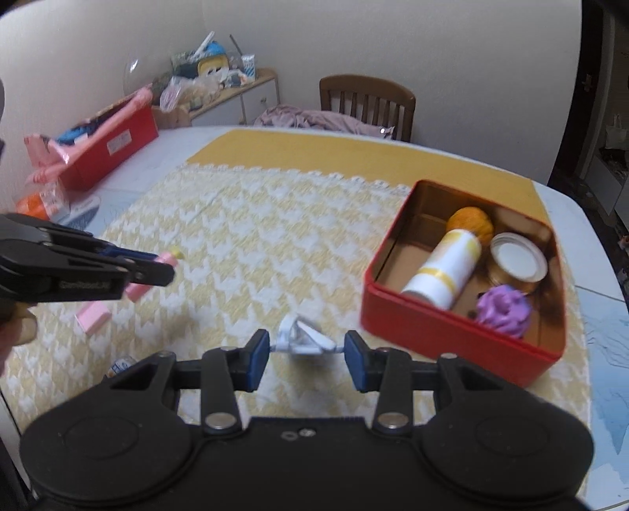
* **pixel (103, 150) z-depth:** 55 centimetres
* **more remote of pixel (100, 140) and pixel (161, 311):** Pixel (100, 140)
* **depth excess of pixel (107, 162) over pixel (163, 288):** 26 centimetres
